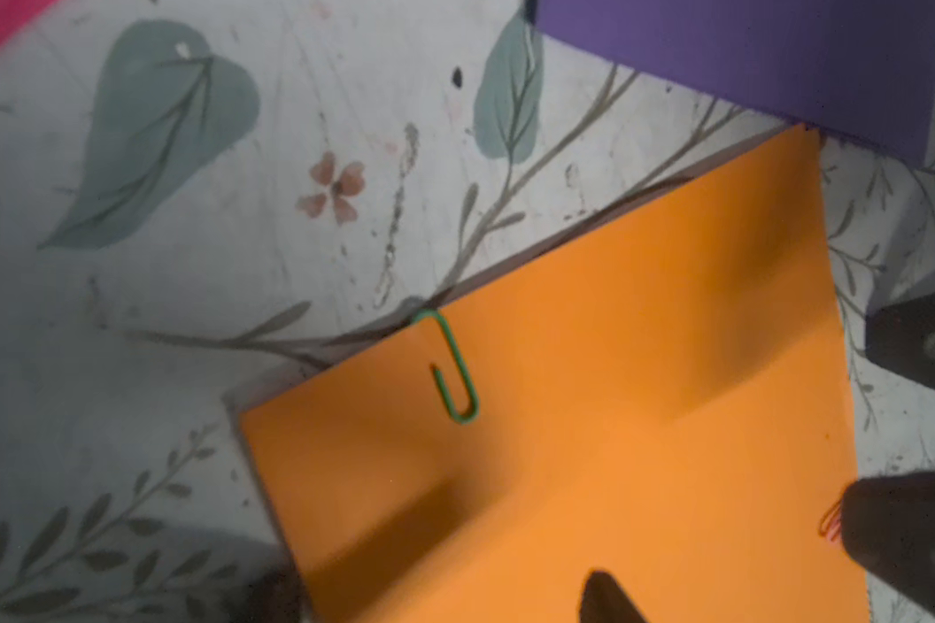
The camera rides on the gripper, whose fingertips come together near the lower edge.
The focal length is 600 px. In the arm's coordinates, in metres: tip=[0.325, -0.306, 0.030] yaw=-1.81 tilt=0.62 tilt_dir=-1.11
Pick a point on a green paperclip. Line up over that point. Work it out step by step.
Green paperclip: pixel (448, 370)
Spot straight below the gripper: (397, 560)
Gap right in the picture: about 0.010 m
Gap up in the picture: about 0.032 m
Picture right, in the arm's axes = (cos(yaw), sin(yaw)) = (cos(-1.81), sin(-1.81)) = (-0.237, -0.972)
Picture up, in the arm's axes = (-sin(yaw), cos(yaw)) = (0.972, -0.237)
Move = gap right * picture right + gap up * picture up = 0.010 * (-0.237, -0.972) + 0.032 * (0.972, -0.237) = (0.029, -0.017) m
Target = tip + move = (0.325, -0.306) + (0.029, -0.017) = (0.354, -0.323) m
Distance to move = sqrt(0.029^2 + (-0.017)^2) = 0.034 m
Lined up already (within 0.02 m)? 0.034 >= 0.02, so no
